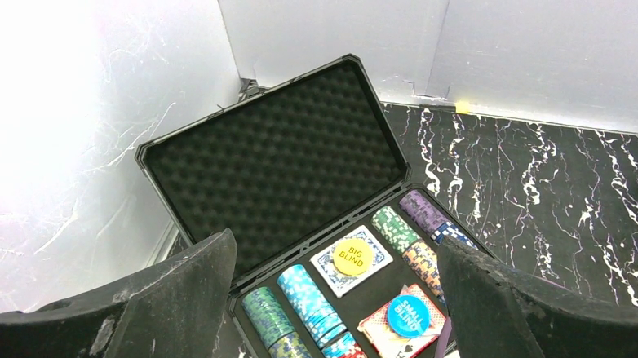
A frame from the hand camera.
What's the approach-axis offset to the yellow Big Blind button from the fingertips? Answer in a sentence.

Counting only the direction the gripper points, the yellow Big Blind button is ahead of the jaw tips by 15.2 centimetres.

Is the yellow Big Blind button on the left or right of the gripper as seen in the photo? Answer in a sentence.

Relative to my fingers, the yellow Big Blind button is on my right.

